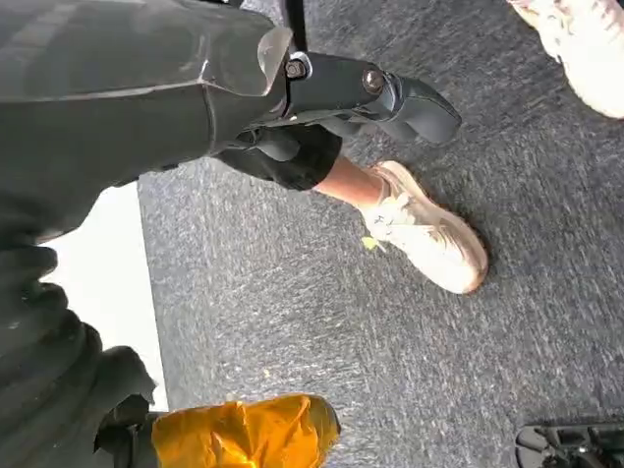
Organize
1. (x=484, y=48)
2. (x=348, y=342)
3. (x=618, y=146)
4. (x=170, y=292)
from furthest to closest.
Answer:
(x=170, y=292) > (x=348, y=342) > (x=484, y=48) > (x=618, y=146)

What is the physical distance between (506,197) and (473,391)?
26.1cm

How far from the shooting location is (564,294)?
473 millimetres

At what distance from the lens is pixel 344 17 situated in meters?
0.737

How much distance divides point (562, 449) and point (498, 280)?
0.201 metres

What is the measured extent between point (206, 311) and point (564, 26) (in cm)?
90.5

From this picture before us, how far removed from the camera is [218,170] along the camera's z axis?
1030mm

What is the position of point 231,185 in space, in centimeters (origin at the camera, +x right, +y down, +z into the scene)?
(-18.1, -11.0, 98.7)

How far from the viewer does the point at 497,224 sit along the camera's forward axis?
534 millimetres

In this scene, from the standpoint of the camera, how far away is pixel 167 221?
1.206 m

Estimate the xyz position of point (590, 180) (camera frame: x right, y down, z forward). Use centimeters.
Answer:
(31.4, -6.1, 45.7)

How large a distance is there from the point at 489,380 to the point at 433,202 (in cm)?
24.9

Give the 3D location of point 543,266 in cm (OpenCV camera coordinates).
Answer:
(27.8, 4.0, 49.1)

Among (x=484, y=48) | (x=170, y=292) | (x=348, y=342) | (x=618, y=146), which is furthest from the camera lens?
(x=170, y=292)

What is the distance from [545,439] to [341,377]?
0.338m

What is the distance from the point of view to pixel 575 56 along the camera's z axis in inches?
16.73

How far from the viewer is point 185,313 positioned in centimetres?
112.1

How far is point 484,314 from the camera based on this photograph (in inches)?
21.42

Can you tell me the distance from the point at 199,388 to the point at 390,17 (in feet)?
3.011

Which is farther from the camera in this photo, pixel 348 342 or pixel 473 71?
pixel 348 342

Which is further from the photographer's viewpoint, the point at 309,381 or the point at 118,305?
the point at 118,305

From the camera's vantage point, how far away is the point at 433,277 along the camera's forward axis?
0.555m

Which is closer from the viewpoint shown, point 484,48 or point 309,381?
point 484,48
